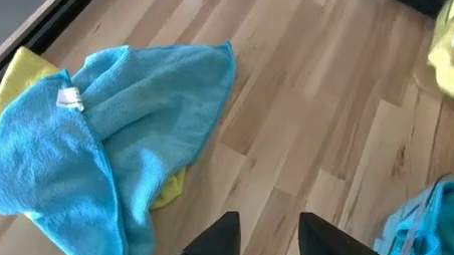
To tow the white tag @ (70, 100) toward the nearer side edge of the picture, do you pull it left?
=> yes
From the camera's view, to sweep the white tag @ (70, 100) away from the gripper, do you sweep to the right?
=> no
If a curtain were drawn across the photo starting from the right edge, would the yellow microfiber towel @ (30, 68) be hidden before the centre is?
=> no
